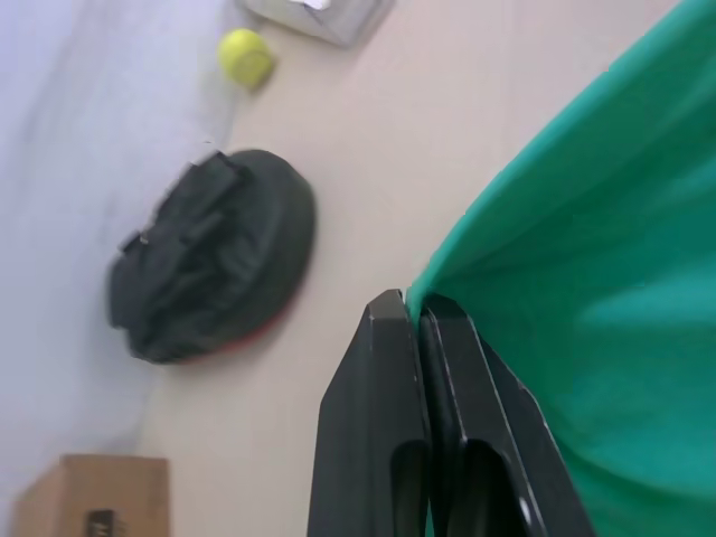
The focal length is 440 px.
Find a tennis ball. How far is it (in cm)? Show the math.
Location: (246, 55)
Edges: (225, 77), (263, 39)
Span in pixels = √((263 - 225)² + (77 - 39)²) = 54 px
Actual span ≈ 7.1 cm
Depth = focal length × actual span / span in pixels = 440 × 7.1 / 54 = 57.9 cm
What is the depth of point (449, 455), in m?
0.059
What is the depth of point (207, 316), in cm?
37.4
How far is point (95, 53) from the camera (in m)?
0.480
